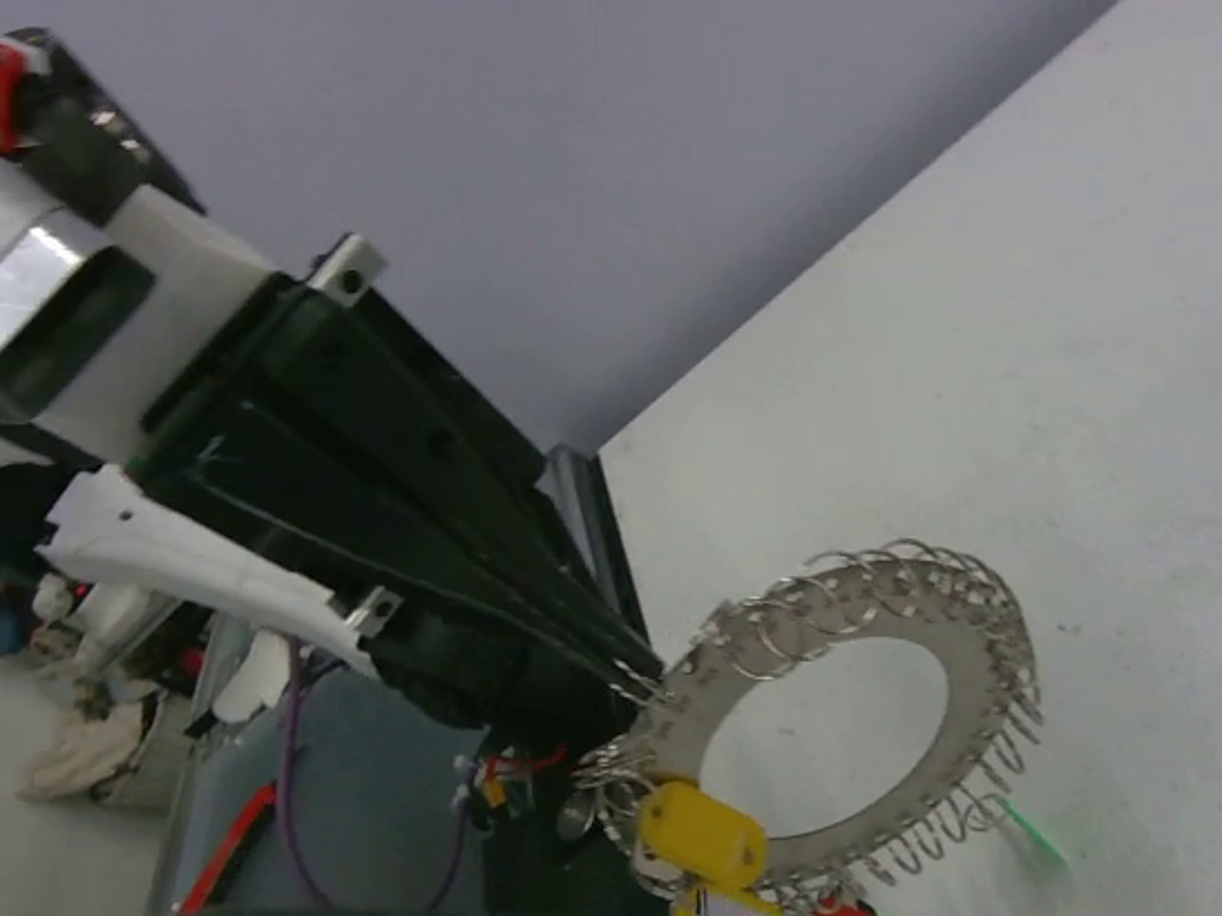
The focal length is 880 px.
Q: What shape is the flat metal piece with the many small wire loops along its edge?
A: A round, flat ring
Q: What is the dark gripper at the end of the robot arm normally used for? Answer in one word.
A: Grasping
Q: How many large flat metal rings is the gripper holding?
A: The gripper is holding one large flat metal ring.
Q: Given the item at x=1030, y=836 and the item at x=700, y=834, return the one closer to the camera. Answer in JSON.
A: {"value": "item at x=700, y=834"}
